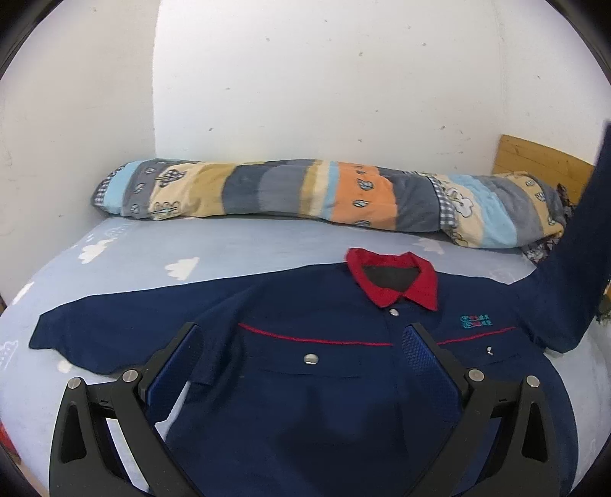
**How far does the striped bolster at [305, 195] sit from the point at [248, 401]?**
500 millimetres.

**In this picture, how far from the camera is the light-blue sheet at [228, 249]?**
519 millimetres.

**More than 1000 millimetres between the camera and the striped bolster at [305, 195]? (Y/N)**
N.

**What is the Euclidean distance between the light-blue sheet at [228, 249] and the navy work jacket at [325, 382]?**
375 millimetres.

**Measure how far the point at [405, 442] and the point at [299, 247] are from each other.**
434 millimetres.

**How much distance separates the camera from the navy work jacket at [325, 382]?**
246 millimetres.

